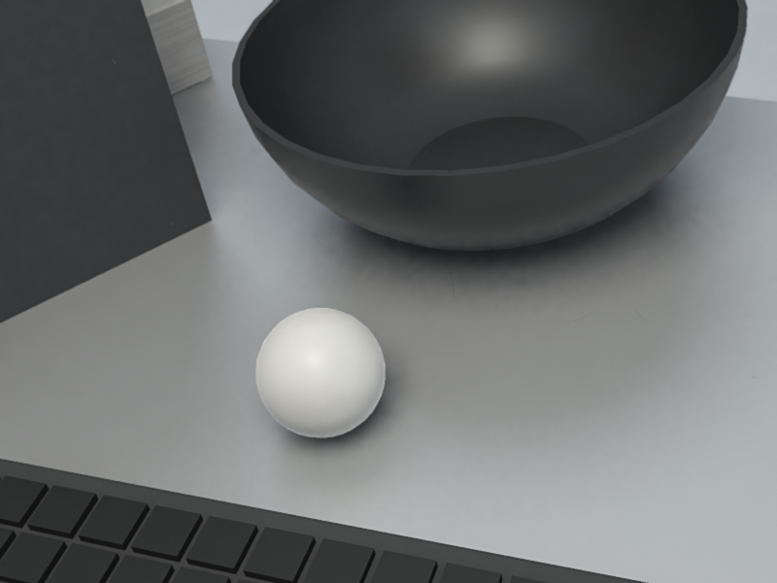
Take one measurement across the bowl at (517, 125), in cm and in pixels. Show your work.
True span: about 16.1 cm
Opposite edges: (250, 125), (709, 125)
Span in pixels = 709 - 250 = 459 px
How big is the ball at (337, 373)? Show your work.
True span: about 4.2 cm
Opposite edges: (255, 373), (385, 373)
Span in pixels = 385 - 255 = 130 px
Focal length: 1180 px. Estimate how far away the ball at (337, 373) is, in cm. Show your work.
Depth = focal length * true span / span in pixels = 1180 * 4.2 / 130 = 38.1 cm
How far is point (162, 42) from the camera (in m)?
0.575
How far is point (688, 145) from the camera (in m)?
0.412
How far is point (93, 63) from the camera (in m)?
0.442
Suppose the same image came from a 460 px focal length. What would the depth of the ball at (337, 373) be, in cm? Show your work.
Depth = focal length * true span / span in pixels = 460 * 4.2 / 130 = 14.9 cm
